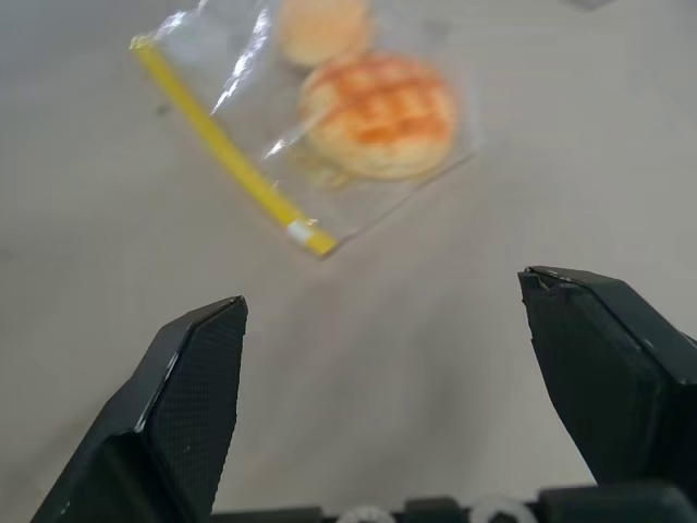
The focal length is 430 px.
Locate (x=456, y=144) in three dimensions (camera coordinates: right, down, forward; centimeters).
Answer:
(5.8, -6.0, 22.1)

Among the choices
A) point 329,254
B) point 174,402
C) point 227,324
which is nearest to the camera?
point 174,402

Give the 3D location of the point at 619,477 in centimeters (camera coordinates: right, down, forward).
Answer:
(4.2, 3.3, 6.5)

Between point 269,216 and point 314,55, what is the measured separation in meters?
0.10

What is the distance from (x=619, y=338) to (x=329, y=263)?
13.4 centimetres

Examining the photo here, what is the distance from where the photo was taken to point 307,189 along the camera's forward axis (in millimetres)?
210

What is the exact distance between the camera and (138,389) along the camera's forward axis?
0.06 meters

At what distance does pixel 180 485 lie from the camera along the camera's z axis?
0.06 metres

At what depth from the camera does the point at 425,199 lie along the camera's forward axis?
0.21 metres

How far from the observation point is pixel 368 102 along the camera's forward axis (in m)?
0.21

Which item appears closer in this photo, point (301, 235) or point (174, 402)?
point (174, 402)

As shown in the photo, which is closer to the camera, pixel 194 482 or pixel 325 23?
pixel 194 482

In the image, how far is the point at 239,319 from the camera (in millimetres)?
100

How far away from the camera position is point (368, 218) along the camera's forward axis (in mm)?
204

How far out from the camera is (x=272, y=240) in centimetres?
19.3

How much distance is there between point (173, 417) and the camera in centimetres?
6.4

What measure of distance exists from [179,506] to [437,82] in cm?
22.7

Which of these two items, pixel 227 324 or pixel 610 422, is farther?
pixel 227 324

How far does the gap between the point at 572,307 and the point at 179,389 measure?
68mm

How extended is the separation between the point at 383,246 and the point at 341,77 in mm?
92

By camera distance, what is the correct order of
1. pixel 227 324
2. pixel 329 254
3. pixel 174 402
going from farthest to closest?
1. pixel 329 254
2. pixel 227 324
3. pixel 174 402

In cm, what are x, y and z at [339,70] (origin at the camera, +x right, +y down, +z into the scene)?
(-0.3, -9.9, 22.3)

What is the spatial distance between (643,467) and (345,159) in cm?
17.2
